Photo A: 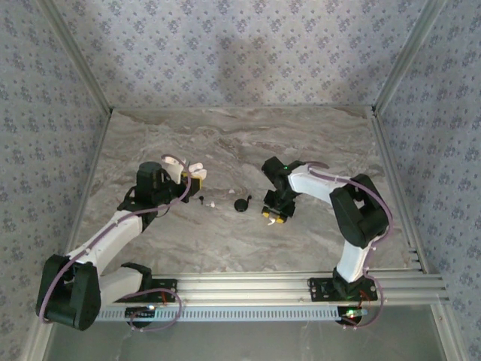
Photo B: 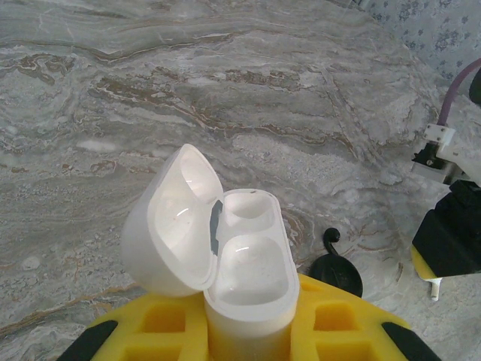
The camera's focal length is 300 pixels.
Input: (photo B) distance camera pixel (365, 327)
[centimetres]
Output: Pixel (365, 327) has a depth from the camera of 6.2 cm.
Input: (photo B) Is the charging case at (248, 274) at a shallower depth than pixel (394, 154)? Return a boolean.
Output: true
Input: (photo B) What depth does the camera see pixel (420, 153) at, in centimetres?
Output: The camera is separated from pixel (420, 153) by 26.9 cm.
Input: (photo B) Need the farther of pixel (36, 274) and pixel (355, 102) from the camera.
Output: Between pixel (36, 274) and pixel (355, 102), the greater distance from the camera belongs to pixel (355, 102).
